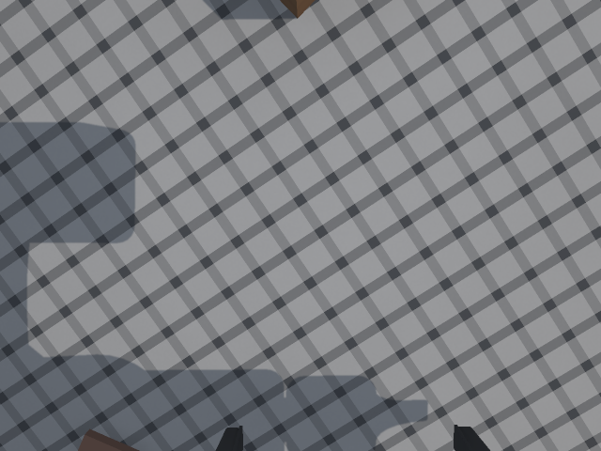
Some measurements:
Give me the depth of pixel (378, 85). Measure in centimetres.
11.7 centimetres.
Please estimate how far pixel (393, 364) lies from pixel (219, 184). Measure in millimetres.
73 millimetres.
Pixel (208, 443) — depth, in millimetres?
130 millimetres.
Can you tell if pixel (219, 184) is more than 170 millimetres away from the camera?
No.
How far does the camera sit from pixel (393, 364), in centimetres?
12.6 centimetres.
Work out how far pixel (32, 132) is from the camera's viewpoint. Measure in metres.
0.120 metres.
